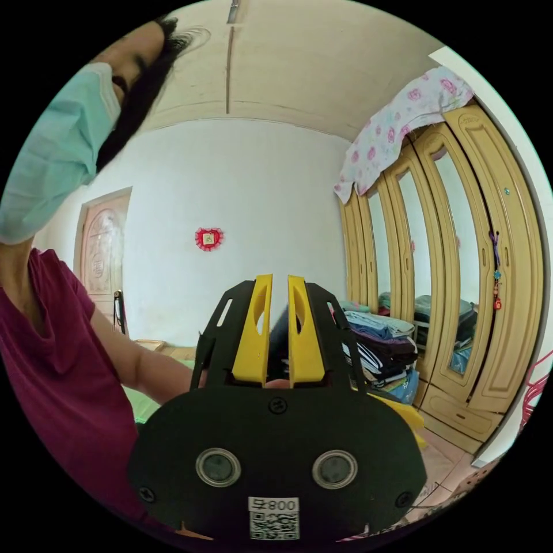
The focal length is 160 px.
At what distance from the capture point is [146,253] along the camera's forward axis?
6.255ft

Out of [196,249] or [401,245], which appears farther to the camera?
[196,249]

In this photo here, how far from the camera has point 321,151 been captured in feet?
6.887

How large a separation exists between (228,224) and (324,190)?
1.492 meters

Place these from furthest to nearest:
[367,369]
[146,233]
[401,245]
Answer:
[146,233] > [401,245] > [367,369]

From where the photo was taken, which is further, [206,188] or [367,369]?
[206,188]

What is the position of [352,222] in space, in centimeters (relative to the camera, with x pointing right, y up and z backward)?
(100.8, 78.2, -194.4)

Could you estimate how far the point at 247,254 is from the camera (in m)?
2.113

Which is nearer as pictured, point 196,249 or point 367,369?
point 367,369

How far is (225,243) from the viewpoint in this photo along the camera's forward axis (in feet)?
6.803

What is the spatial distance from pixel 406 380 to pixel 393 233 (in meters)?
1.426

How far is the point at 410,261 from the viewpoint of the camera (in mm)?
1272

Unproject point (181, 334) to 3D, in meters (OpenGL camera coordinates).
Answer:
(-1.432, -0.802, -2.077)

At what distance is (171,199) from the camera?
6.177 ft

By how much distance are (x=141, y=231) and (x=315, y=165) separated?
286.5 centimetres

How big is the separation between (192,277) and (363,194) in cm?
249.3

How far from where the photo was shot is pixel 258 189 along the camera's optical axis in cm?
205.1

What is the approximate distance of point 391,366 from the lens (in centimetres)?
90.1

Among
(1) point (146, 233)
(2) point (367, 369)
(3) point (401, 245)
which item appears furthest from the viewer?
(1) point (146, 233)

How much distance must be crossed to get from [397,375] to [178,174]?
11.447 ft

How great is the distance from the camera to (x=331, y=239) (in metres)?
2.226

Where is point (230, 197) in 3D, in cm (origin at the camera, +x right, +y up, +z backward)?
(-65.3, 114.6, -201.5)

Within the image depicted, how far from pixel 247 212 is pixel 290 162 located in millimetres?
1063
